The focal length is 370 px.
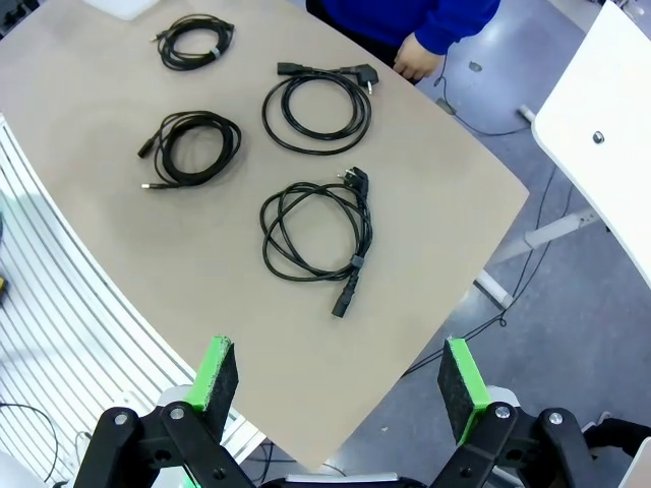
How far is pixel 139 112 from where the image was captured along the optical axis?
54.9 centimetres

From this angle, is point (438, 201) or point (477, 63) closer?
point (438, 201)

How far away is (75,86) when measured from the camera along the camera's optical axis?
54.7 centimetres

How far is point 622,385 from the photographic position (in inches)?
58.29

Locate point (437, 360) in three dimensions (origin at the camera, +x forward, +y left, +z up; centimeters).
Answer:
(143.3, -45.6, -45.3)

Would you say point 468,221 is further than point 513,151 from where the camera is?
No

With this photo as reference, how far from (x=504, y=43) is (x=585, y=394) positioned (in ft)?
6.95

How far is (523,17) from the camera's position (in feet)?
6.64

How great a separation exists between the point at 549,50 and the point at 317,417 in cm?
270.7

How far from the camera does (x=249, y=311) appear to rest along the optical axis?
50.2 cm

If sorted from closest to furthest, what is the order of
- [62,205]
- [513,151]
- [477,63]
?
1. [62,205]
2. [513,151]
3. [477,63]

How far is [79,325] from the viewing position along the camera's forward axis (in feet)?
1.95

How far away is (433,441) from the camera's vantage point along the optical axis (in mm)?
1351

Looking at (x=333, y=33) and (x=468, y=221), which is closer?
(x=468, y=221)

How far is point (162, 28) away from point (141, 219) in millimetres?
412

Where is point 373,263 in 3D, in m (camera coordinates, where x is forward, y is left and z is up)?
(0.539, -0.068, -0.020)

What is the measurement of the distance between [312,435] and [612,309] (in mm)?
1922

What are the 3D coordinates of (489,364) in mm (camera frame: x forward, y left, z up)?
(1428, -695, -488)

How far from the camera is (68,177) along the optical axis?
1.668 ft

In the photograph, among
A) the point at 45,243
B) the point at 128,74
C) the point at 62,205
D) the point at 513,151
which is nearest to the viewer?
the point at 62,205

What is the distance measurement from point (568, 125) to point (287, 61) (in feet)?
2.05

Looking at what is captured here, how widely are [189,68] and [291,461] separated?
133.6 cm

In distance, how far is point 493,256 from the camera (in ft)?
4.13
